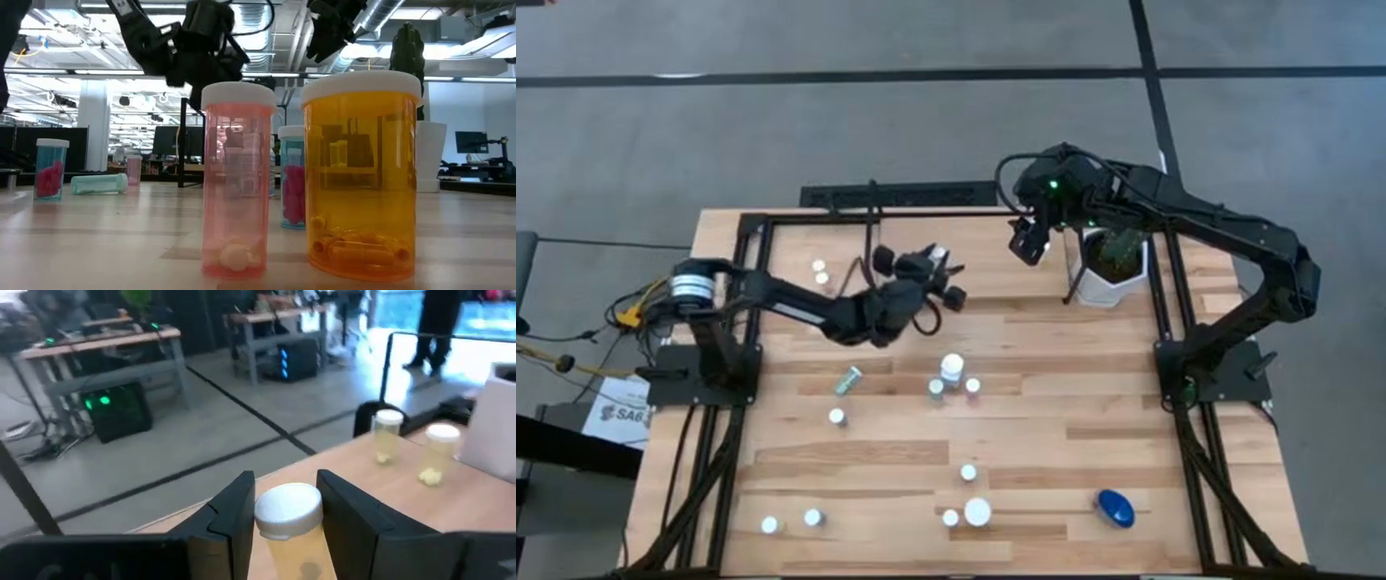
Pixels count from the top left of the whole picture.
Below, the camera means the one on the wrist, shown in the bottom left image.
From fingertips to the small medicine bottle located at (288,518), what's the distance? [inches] 0.9 in
